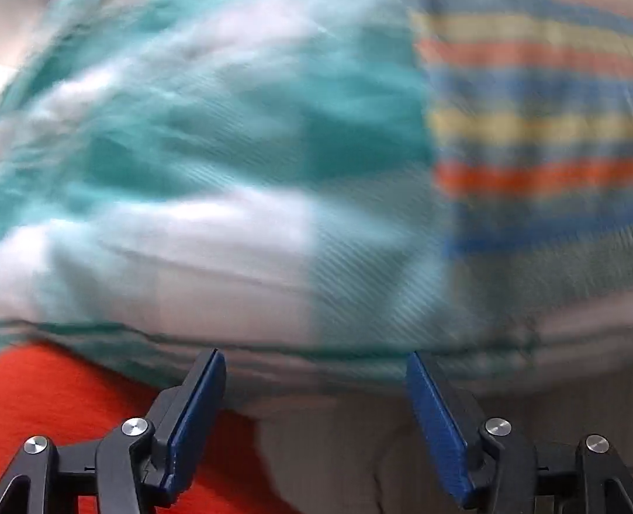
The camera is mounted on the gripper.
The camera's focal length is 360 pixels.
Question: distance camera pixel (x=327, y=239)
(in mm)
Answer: 154

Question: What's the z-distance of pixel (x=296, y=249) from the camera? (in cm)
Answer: 15.4

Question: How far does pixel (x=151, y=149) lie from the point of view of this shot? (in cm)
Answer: 19.7

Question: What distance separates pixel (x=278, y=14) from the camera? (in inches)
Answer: 8.4

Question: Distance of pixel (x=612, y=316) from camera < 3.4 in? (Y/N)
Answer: N.

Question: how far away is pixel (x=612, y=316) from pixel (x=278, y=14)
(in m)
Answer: 0.274

